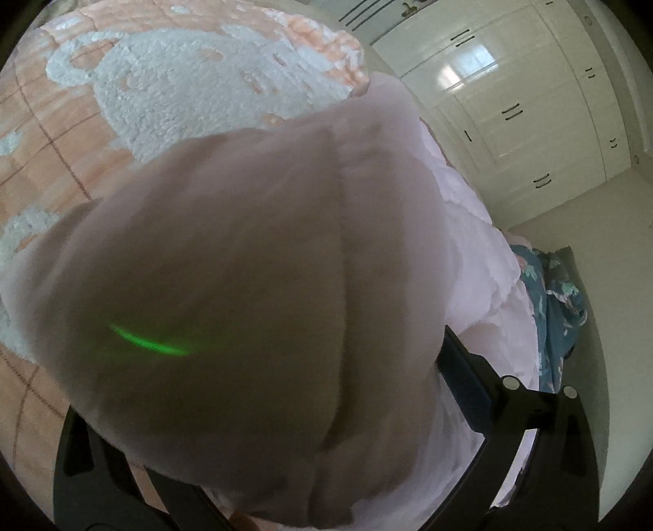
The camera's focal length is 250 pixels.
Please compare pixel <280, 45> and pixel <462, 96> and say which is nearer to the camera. pixel <280, 45>
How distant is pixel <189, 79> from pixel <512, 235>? approximately 166.9 centimetres
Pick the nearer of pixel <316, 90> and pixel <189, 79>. pixel <189, 79>
